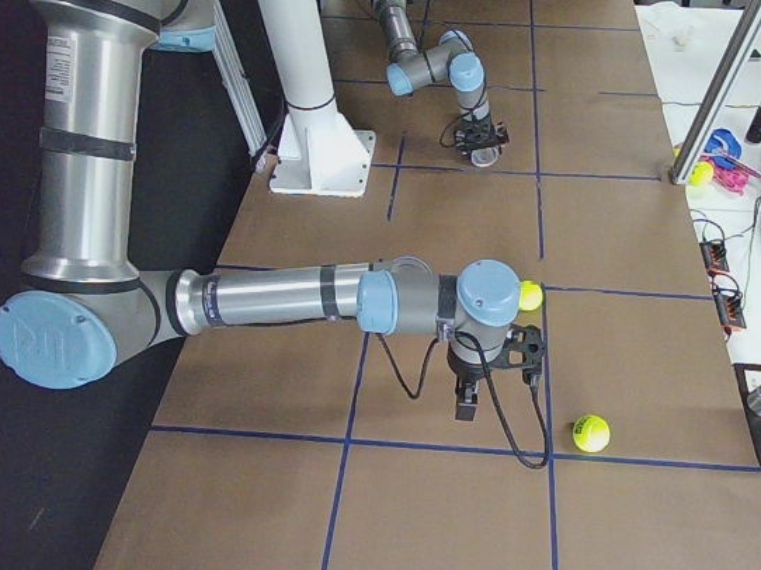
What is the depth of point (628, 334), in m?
1.163
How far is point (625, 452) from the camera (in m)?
1.007
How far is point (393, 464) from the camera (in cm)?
99.5
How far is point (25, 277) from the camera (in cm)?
56.3
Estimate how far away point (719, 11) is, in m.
2.179
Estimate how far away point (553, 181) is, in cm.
144.6
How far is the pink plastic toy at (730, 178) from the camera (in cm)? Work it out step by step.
Edges: (715, 170), (746, 186)
Real size ≈ 10.3 cm
Size in pixels = √((746 − 715)² + (186 − 170)²) = 35 px
Focal length ≈ 520 px
Depth = focal length × real size / size in pixels = 520 × 10.3 / 35 = 153.0 cm
